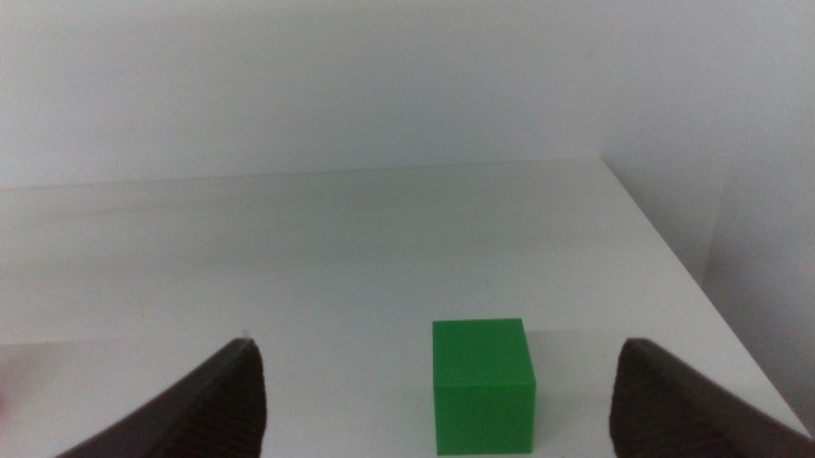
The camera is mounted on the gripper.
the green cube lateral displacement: Right 31 mm
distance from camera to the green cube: 286 mm
